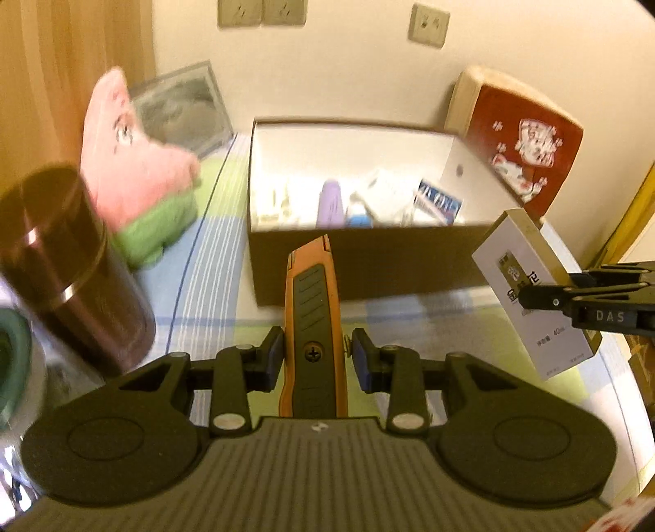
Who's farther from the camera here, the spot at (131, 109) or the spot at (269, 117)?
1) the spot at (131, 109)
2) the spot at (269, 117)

2

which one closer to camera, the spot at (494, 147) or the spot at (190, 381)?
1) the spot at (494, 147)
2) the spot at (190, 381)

2

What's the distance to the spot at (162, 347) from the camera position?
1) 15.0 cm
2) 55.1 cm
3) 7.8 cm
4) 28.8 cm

4

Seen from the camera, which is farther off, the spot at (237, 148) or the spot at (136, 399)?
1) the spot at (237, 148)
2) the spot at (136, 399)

1

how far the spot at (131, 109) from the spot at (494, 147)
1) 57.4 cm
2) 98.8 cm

1

